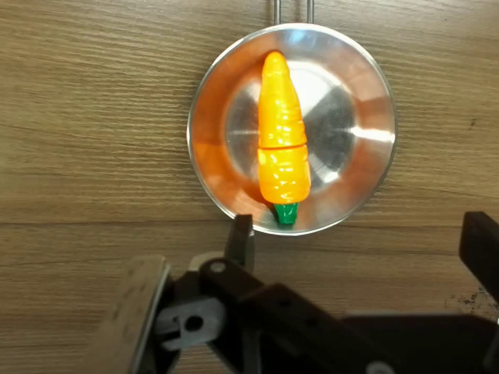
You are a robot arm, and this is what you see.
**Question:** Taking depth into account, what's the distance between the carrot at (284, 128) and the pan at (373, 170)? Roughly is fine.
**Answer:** 3 inches

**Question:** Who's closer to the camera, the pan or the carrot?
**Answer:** the carrot

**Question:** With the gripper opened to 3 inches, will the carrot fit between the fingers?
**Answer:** yes

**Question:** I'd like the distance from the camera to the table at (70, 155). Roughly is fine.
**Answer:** 10 inches

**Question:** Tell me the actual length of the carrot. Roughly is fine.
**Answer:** 5 inches

